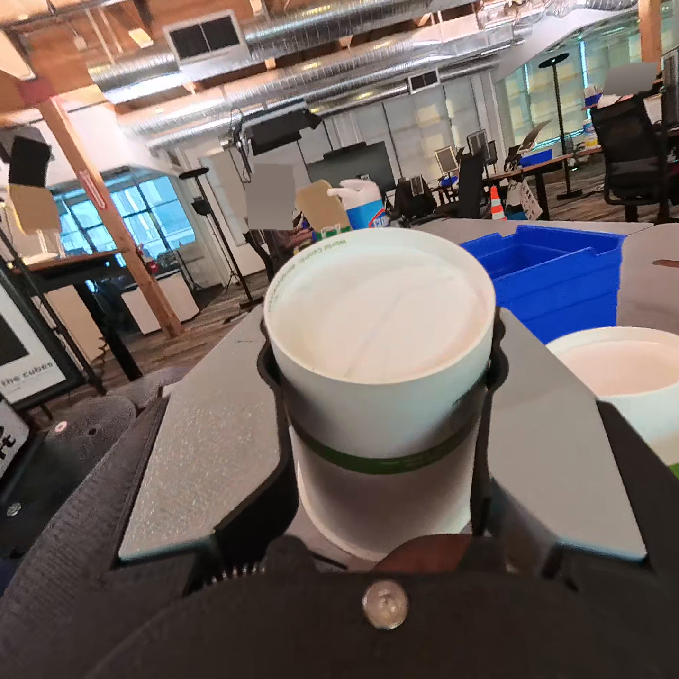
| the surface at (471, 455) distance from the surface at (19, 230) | 2.69 m |
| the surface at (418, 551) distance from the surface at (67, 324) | 4.45 m |
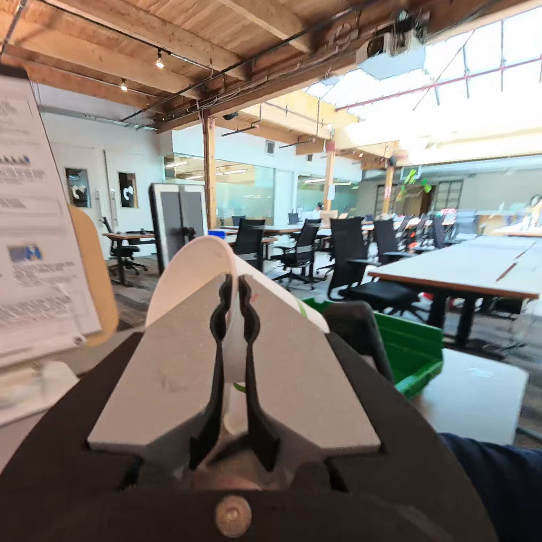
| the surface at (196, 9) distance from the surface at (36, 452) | 5.19 m |
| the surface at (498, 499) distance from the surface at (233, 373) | 0.31 m |
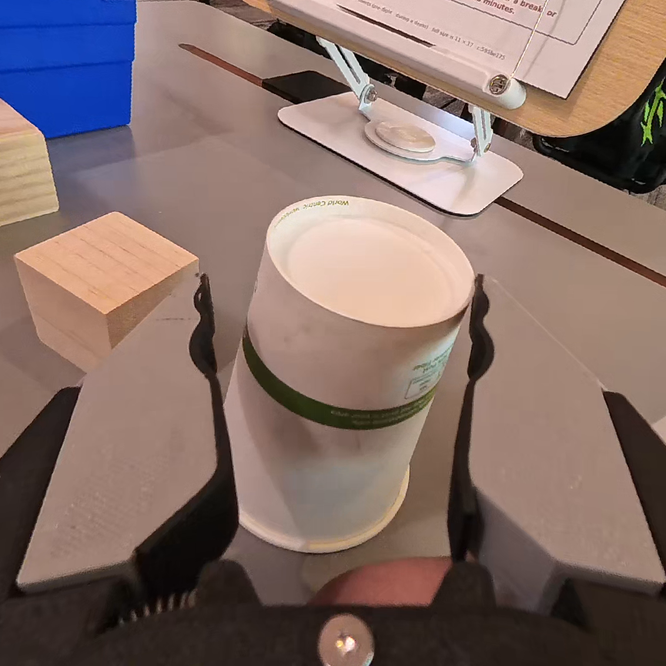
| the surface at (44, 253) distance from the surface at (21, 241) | 0.10 m |
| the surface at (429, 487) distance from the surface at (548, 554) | 0.16 m |
